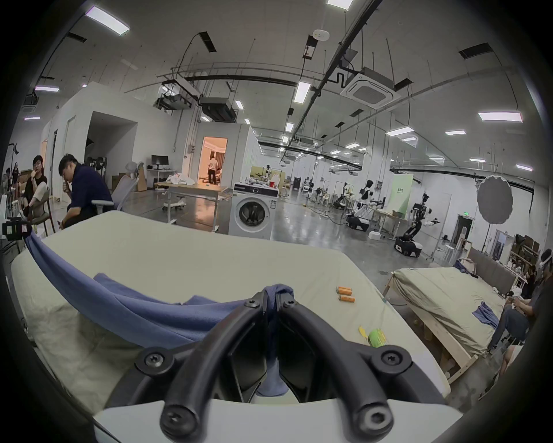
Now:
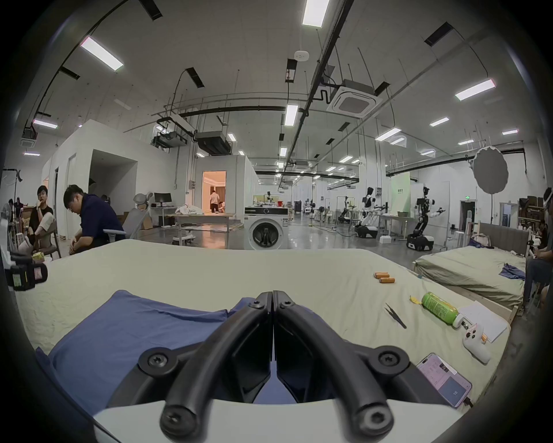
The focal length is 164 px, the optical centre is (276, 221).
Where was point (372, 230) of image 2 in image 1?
[364, 223]
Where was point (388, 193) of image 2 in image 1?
[388, 189]
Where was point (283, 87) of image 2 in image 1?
[299, 63]
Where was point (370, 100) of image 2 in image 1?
[388, 94]
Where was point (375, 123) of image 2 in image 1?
[389, 116]
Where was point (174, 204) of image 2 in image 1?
[171, 167]
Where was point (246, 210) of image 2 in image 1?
[236, 187]
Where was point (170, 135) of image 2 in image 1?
[174, 98]
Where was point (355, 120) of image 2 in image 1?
[369, 109]
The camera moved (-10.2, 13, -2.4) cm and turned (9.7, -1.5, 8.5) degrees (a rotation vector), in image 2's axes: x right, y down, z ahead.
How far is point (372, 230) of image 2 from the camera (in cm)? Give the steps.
Same point in image 1: (364, 223)
Lens distortion: too large to triangulate
Depth ≈ 432.0 cm
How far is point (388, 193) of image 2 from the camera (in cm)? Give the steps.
Same point in image 1: (388, 189)
Lens distortion: too large to triangulate
Depth ≈ 620.9 cm
